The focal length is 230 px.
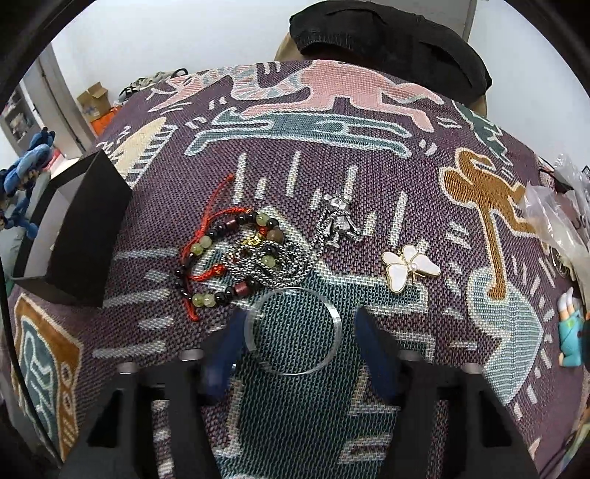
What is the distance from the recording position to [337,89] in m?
0.24

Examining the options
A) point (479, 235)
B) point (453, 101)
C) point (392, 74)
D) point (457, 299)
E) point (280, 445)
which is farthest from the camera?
point (392, 74)

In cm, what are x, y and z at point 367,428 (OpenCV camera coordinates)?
(3.7, 9.6, 9.3)

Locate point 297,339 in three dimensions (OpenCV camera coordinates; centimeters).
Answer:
(-0.1, 4.7, 11.8)

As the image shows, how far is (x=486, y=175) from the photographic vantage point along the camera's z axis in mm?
182

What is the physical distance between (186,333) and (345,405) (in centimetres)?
10.0

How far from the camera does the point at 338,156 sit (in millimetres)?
183

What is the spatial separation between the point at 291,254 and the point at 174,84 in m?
0.39

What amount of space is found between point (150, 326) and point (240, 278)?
71mm

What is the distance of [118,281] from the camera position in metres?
0.13

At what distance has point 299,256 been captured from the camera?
5.49 inches

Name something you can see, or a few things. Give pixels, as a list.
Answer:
- clear bangle (334, 313)

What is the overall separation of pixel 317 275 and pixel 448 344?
97 millimetres

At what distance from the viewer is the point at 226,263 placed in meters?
0.13

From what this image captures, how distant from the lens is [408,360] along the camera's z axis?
7.2cm

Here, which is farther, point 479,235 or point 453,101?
point 453,101

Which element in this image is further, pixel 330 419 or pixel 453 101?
pixel 453 101

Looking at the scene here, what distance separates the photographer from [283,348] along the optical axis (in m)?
0.12
